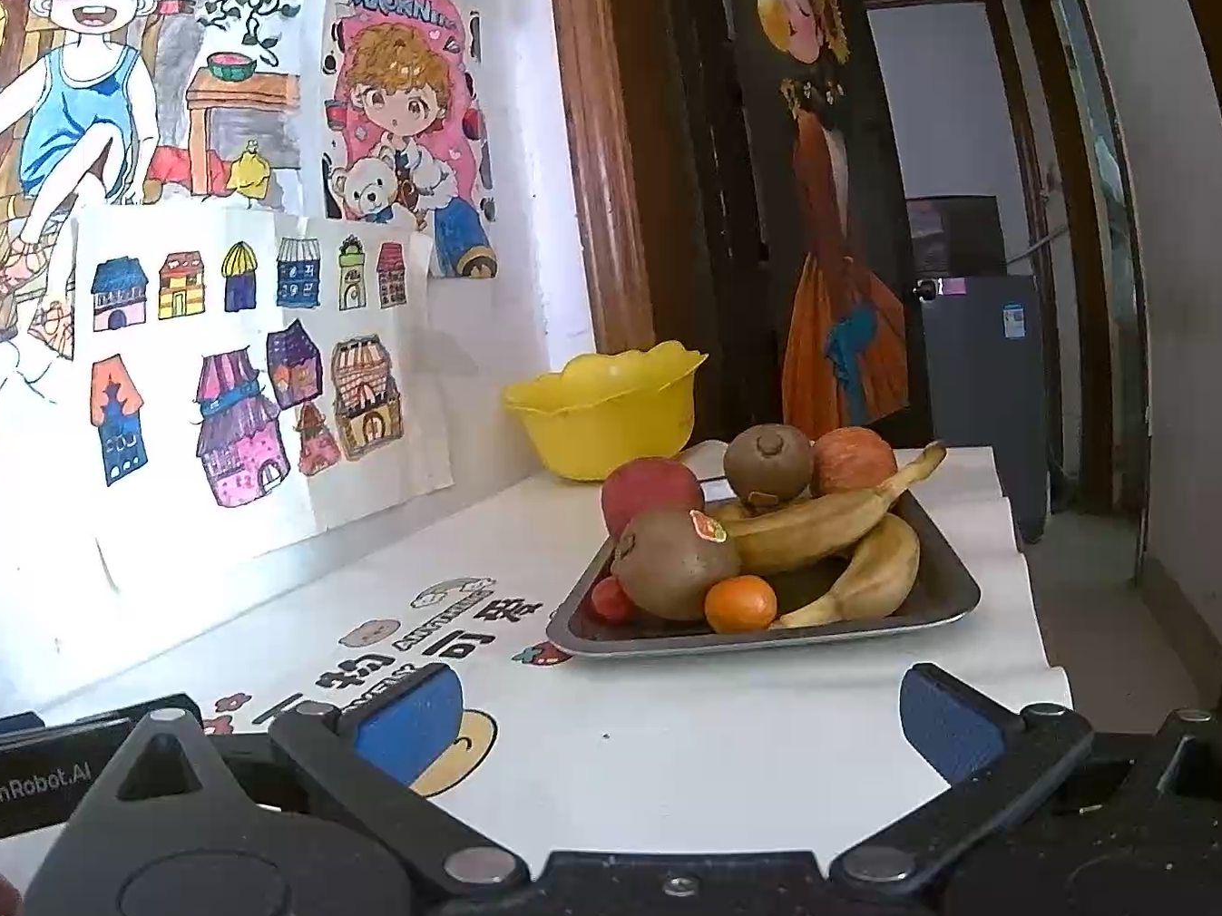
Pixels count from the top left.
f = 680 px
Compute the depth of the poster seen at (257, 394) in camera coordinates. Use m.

0.435 m

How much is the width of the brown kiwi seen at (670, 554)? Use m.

0.050 m

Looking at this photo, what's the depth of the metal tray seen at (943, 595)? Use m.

0.302 m

